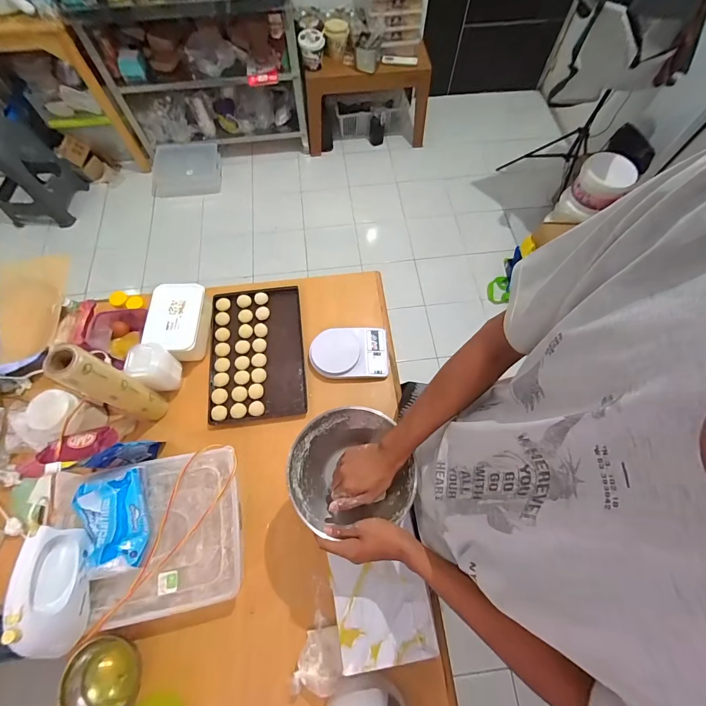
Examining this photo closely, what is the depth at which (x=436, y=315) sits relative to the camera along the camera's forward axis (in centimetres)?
183.4

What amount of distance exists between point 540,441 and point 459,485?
0.182 metres

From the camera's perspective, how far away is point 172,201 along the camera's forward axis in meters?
2.161

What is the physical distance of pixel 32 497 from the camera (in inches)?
29.49

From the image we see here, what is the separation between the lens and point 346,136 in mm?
2279

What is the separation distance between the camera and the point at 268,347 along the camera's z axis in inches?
36.51

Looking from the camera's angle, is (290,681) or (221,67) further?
(221,67)

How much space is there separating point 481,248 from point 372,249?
2.038ft

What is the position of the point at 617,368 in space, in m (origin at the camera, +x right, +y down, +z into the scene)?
(0.185, 0.011, 0.244)

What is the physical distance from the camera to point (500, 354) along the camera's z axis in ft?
1.575

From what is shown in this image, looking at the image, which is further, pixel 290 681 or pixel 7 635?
pixel 290 681

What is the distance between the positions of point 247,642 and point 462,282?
1.723 m

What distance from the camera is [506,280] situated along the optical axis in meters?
1.845

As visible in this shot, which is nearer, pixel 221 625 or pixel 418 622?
pixel 418 622

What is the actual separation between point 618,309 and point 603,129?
205.1 centimetres

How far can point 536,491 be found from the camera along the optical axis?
0.315 metres

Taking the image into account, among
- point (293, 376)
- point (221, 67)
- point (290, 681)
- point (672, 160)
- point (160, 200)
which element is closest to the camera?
point (290, 681)

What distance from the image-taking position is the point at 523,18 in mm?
1991

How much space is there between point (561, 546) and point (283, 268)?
6.139ft

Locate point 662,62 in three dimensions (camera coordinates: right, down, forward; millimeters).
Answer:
(1067, -1001, 1198)

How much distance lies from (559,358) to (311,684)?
0.703 metres

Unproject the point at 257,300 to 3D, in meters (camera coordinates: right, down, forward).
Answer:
(-0.268, -0.146, 0.974)

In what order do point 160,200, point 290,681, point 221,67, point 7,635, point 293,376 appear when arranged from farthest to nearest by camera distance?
point 160,200
point 221,67
point 293,376
point 290,681
point 7,635
